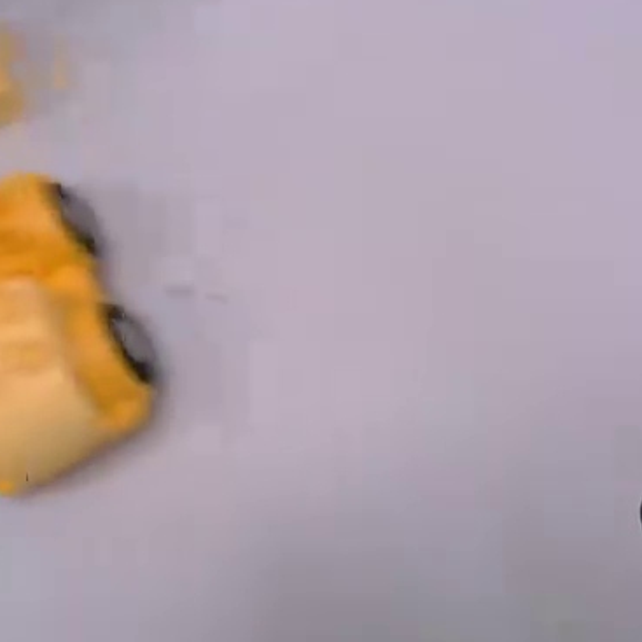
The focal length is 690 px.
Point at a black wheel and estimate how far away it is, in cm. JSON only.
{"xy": [128, 334], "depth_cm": 20.8}
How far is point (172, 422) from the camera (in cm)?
21.0
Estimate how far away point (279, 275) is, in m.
0.224
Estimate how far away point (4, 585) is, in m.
0.199
